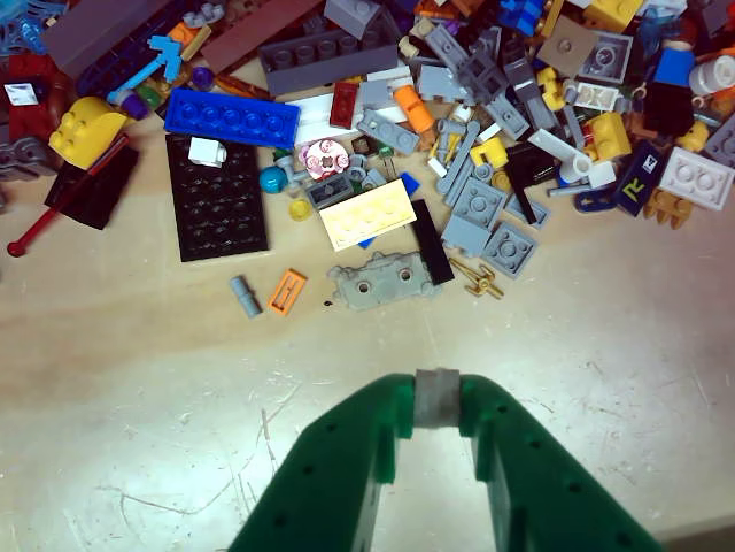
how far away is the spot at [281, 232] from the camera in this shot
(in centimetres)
16.2 centimetres
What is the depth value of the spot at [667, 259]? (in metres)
0.157 metres
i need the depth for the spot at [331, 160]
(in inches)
6.1 inches
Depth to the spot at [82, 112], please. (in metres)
0.144 metres
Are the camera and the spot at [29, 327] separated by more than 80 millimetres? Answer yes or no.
yes
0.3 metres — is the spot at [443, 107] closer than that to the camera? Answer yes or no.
yes
